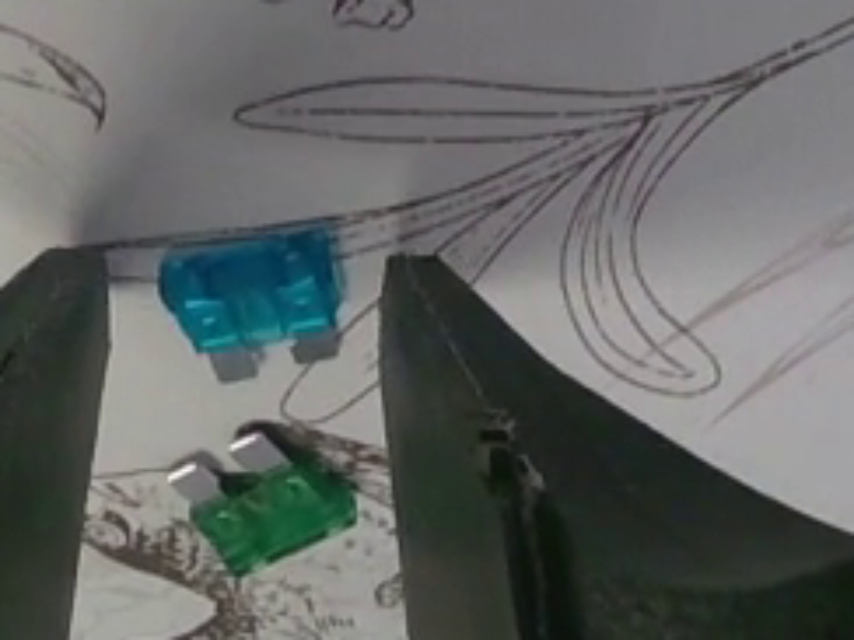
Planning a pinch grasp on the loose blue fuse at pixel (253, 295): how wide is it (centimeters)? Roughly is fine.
2 centimetres
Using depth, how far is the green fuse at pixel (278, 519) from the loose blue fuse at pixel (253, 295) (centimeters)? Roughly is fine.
4 centimetres
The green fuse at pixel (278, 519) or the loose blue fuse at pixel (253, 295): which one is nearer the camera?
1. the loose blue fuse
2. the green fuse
1. the loose blue fuse
